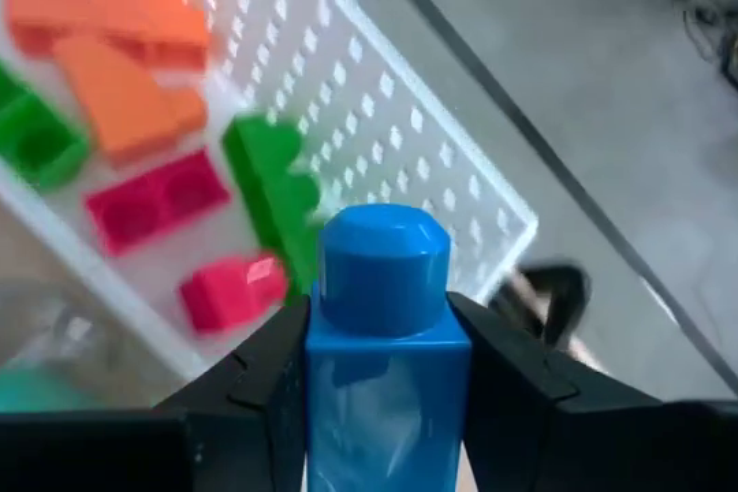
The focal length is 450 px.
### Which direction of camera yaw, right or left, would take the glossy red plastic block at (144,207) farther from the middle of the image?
right

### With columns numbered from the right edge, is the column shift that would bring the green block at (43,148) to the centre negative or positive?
negative

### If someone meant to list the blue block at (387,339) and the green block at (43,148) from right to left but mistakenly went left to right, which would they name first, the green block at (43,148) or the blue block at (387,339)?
the green block

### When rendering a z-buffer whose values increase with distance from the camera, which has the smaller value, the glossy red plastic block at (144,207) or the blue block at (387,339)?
the blue block

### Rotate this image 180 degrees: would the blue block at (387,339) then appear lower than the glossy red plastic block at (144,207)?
no

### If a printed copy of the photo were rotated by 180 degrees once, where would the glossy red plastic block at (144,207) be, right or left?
right

